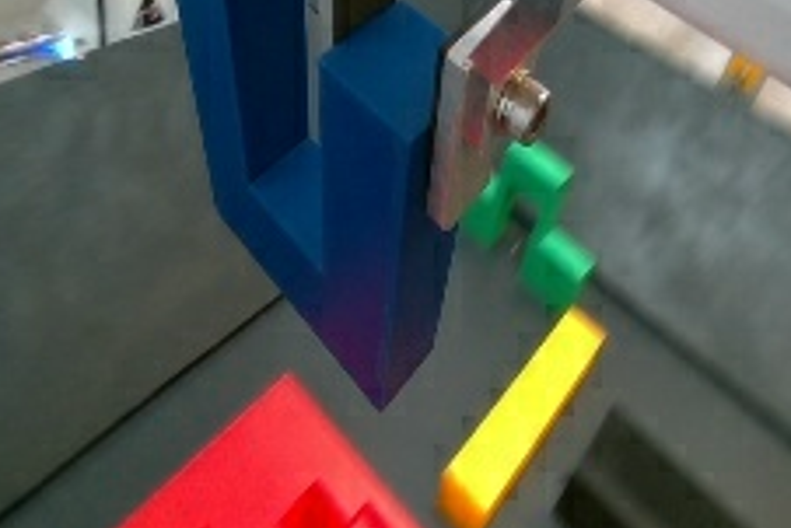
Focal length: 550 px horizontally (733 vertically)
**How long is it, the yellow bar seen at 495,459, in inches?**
8.1 in

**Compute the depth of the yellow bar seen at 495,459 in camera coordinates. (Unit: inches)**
16.5 in

